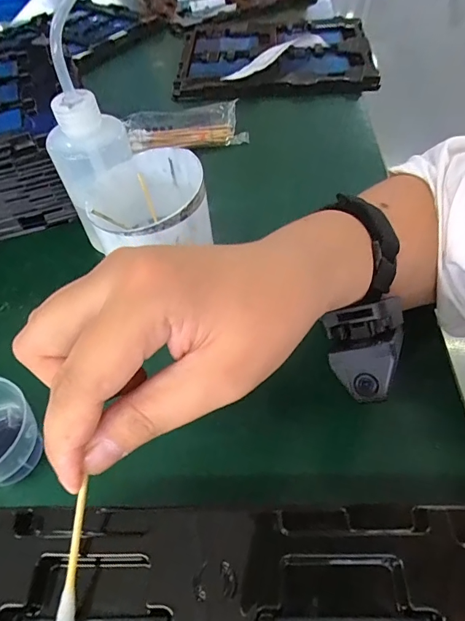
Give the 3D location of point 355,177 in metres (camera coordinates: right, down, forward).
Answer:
(0.152, -0.164, 0.508)

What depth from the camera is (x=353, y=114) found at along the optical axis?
1.671 ft

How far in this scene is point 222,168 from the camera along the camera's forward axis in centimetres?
47.4

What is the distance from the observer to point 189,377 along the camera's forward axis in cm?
14.1

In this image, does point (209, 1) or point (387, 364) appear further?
point (209, 1)

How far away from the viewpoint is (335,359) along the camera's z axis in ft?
0.671

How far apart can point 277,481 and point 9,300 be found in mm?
276

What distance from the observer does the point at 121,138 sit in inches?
12.79

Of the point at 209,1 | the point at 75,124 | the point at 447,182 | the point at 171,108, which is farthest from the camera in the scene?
the point at 209,1

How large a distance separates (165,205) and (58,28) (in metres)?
0.135

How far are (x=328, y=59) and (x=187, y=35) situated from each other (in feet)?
0.743

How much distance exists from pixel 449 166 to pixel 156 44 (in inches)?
21.79

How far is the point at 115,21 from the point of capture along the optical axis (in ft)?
2.173

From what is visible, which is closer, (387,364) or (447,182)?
(387,364)

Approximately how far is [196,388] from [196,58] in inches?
23.76

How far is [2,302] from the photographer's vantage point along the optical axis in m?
0.362

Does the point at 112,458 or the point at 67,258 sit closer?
the point at 112,458

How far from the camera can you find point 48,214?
0.401m

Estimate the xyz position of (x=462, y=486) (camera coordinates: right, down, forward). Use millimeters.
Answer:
(142, 109, 252)

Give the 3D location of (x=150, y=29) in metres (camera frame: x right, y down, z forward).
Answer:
(-0.129, -0.441, 0.647)

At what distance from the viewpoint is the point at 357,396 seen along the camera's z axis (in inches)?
8.05

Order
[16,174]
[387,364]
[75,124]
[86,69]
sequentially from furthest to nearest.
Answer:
[86,69] → [16,174] → [75,124] → [387,364]

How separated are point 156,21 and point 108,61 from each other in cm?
11.5
